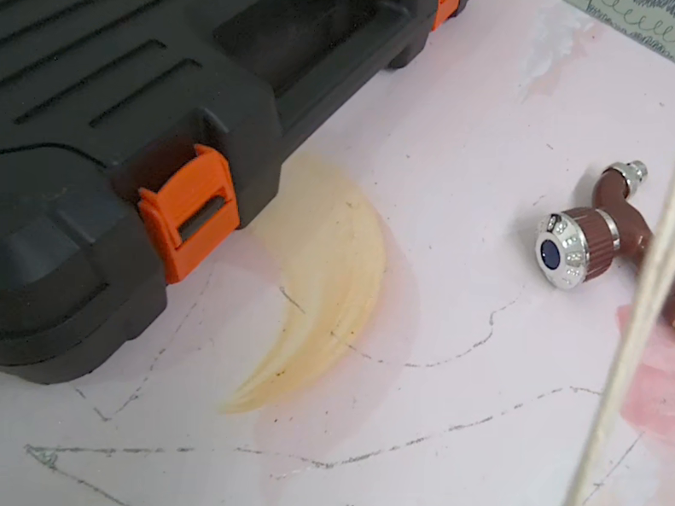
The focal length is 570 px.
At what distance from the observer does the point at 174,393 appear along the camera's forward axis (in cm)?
26.8

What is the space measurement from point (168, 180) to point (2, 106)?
0.06 m

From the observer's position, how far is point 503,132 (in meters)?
0.36

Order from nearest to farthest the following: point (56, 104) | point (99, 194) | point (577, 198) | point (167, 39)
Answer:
1. point (99, 194)
2. point (56, 104)
3. point (167, 39)
4. point (577, 198)

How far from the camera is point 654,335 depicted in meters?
0.28

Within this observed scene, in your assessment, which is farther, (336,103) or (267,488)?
(336,103)

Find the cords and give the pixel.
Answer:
(588, 450)

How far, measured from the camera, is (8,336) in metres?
0.22

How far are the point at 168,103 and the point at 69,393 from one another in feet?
0.37

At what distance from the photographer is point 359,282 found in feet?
0.98

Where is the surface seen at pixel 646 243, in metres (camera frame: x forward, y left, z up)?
(0.296, -0.175, 0.004)

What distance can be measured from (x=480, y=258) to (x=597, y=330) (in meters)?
0.07

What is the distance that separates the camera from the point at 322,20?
0.35 meters

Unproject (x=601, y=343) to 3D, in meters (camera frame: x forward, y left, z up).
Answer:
(0.278, -0.137, -0.045)

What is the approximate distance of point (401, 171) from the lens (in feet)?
1.11

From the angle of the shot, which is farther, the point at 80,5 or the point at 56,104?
the point at 80,5

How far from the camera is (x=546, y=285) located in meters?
0.30

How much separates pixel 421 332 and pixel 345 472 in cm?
6.9
